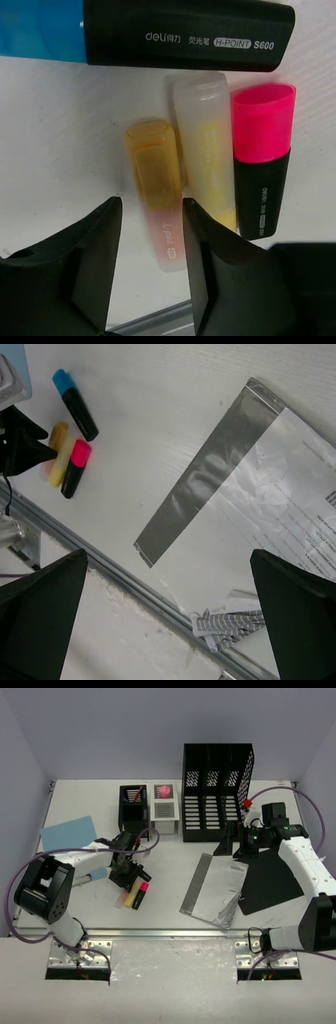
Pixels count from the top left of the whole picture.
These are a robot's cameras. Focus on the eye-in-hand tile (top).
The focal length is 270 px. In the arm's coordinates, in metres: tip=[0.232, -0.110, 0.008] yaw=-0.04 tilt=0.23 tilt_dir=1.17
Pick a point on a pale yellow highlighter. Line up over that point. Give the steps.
Pale yellow highlighter: pixel (206, 140)
Going straight down, the gripper lands at: (151, 201)
Gap right in the picture ≈ 0.026 m
Gap up in the picture ≈ 0.039 m
Picture right, in the arm's axes = (cos(yaw), sin(yaw)) = (cos(-0.04), sin(-0.04)) = (0.999, -0.040)
Picture up, in the arm's axes = (-sin(yaw), cos(yaw)) = (0.040, 0.999)
Move = gap right × picture right + gap up × picture up = 0.026 × (0.999, -0.040) + 0.039 × (0.040, 0.999) = (0.028, 0.038) m
New position = tip + move = (0.232, -0.110) + (0.028, 0.038) = (0.260, -0.072) m
Length of the move = √(0.028² + 0.038²) = 0.047 m
Lined up before the move (within 0.02 m)? 0.047 ≥ 0.02, so no
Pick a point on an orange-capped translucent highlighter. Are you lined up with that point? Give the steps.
Orange-capped translucent highlighter: pixel (154, 190)
Going straight down, the gripper lands at: (151, 201)
Gap right in the picture ≈ 0.002 m
Gap up in the picture ≈ 0.015 m
Picture right, in the arm's axes = (cos(yaw), sin(yaw)) = (cos(-0.04), sin(-0.04)) = (0.999, -0.040)
Picture up, in the arm's axes = (-sin(yaw), cos(yaw)) = (0.040, 0.999)
Move = gap right × picture right + gap up × picture up = 0.002 × (0.999, -0.040) + 0.015 × (0.040, 0.999) = (0.003, 0.015) m
New position = tip + move = (0.232, -0.110) + (0.003, 0.015) = (0.235, -0.095) m
Length of the move = √(0.003² + 0.015²) = 0.015 m
Lined up (within 0.02 m)? 0.015 < 0.02, so yes
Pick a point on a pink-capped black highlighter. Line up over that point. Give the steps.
Pink-capped black highlighter: pixel (260, 161)
Going straight down, the gripper lands at: (151, 201)
Gap right in the picture ≈ 0.053 m
Gap up in the picture ≈ 0.028 m
Picture right, in the arm's axes = (cos(yaw), sin(yaw)) = (cos(-0.04), sin(-0.04)) = (0.999, -0.040)
Picture up, in the arm's axes = (-sin(yaw), cos(yaw)) = (0.040, 0.999)
Move = gap right × picture right + gap up × picture up = 0.053 × (0.999, -0.040) + 0.028 × (0.040, 0.999) = (0.054, 0.026) m
New position = tip + move = (0.232, -0.110) + (0.054, 0.026) = (0.286, -0.084) m
Length of the move = √(0.054² + 0.026²) = 0.060 m
Lined up before the move (within 0.02 m)? 0.060 ≥ 0.02, so no
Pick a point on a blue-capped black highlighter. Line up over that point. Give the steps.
Blue-capped black highlighter: pixel (146, 32)
Going straight down, the gripper lands at: (151, 201)
Gap right in the picture ≈ 0.001 m
Gap up in the picture ≈ 0.086 m
Picture right, in the arm's axes = (cos(yaw), sin(yaw)) = (cos(-0.04), sin(-0.04)) = (0.999, -0.040)
Picture up, in the arm's axes = (-sin(yaw), cos(yaw)) = (0.040, 0.999)
Move = gap right × picture right + gap up × picture up = 0.001 × (0.999, -0.040) + 0.086 × (0.040, 0.999) = (0.004, 0.086) m
New position = tip + move = (0.232, -0.110) + (0.004, 0.086) = (0.236, -0.024) m
Length of the move = √(0.004² + 0.086²) = 0.086 m
Lined up before the move (within 0.02 m)? 0.086 ≥ 0.02, so no
